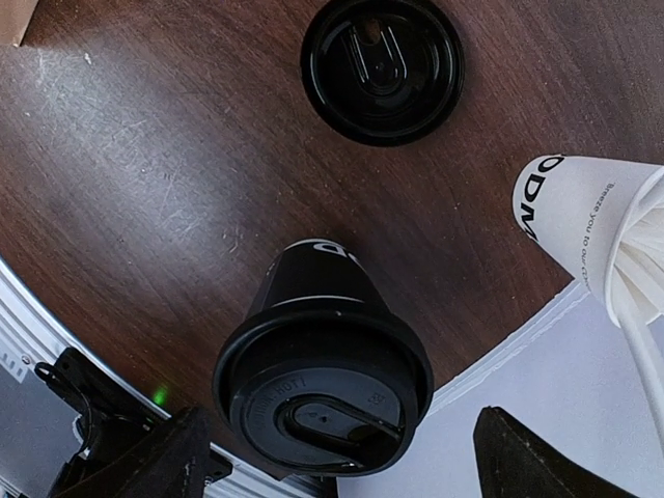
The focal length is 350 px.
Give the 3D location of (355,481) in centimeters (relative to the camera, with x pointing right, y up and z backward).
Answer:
(2.0, -26.2, -33.2)

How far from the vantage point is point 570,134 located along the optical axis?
0.685 ft

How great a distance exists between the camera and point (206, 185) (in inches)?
7.98

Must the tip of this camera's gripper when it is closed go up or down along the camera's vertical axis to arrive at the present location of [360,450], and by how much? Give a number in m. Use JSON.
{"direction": "down", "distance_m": 0.027}

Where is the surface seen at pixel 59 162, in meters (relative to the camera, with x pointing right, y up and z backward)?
(-0.190, 0.058, -0.184)

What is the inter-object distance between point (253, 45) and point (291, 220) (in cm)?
10.9

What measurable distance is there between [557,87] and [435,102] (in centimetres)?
10.6

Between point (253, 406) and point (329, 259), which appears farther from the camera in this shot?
point (329, 259)

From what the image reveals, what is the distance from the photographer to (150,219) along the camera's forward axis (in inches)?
8.12

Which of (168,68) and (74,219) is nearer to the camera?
(168,68)

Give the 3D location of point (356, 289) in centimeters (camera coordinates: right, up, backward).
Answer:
(0.8, -1.8, -14.3)

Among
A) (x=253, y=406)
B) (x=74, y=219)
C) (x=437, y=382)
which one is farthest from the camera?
(x=437, y=382)

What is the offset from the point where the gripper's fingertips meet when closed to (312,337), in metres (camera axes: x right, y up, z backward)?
(-0.010, 0.025, -0.021)

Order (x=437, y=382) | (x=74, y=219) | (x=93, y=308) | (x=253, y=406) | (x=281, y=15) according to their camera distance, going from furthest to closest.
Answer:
(x=437, y=382) > (x=93, y=308) > (x=74, y=219) > (x=281, y=15) > (x=253, y=406)

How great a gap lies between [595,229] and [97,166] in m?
0.287

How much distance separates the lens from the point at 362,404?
0.115 meters

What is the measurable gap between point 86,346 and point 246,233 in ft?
0.593

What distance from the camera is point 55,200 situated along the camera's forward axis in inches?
7.60

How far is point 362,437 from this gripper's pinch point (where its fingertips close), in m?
0.039

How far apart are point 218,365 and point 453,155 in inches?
7.06

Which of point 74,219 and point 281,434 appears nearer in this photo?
point 281,434

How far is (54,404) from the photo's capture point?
257 mm

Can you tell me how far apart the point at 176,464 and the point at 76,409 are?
0.308 meters

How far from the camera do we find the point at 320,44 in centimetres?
16.0

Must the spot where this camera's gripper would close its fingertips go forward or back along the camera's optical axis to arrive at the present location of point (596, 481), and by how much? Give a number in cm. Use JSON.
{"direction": "back", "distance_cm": 4.5}

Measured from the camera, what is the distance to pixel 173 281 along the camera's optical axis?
22.4 centimetres

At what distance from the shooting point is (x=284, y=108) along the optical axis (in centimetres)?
19.1
